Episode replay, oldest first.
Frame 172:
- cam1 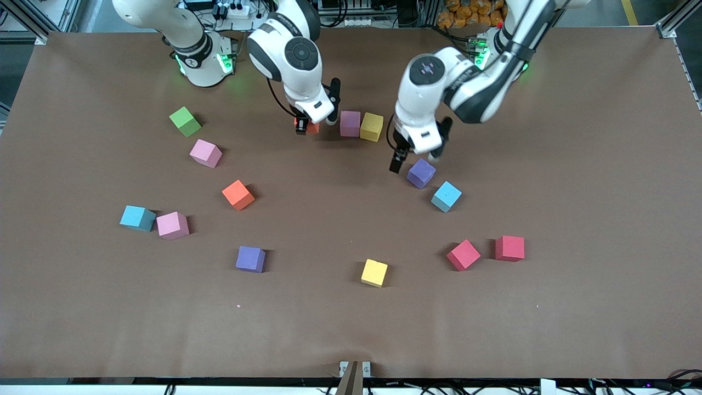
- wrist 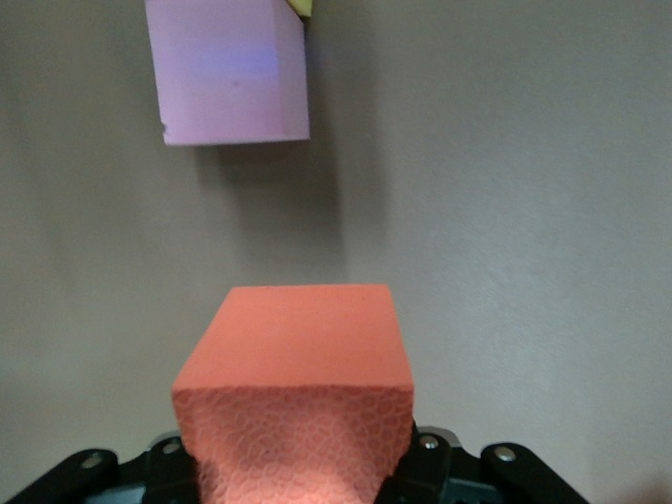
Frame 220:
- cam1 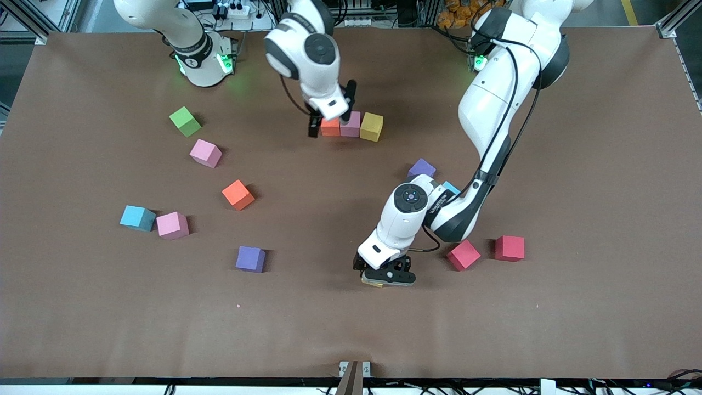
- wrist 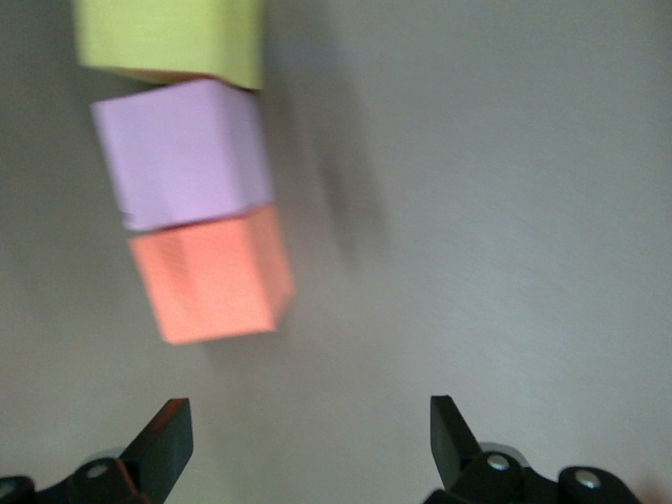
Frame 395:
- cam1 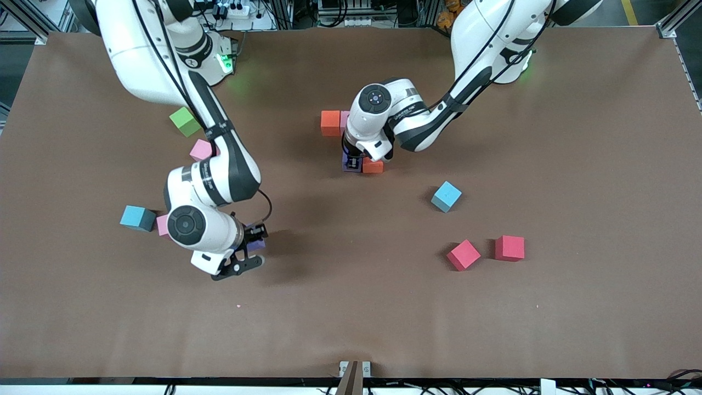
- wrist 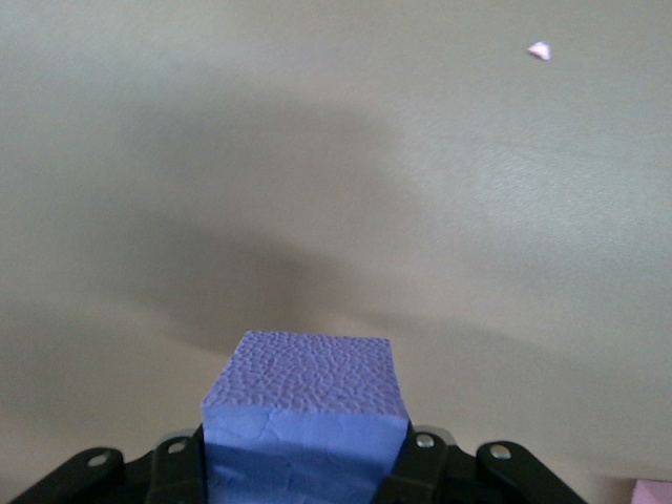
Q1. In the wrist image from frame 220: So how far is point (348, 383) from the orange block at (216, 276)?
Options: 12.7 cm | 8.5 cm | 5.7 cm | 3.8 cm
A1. 12.7 cm

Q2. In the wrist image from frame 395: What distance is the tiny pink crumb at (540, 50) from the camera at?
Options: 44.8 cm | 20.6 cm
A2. 20.6 cm

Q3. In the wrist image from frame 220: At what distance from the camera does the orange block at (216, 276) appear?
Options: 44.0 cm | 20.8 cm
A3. 20.8 cm

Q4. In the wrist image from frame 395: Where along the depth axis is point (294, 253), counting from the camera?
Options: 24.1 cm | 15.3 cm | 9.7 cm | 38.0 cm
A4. 24.1 cm

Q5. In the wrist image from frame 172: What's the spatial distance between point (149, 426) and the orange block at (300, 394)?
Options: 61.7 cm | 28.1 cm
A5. 28.1 cm

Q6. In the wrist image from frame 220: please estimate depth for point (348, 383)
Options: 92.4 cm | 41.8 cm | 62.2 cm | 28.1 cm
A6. 28.1 cm

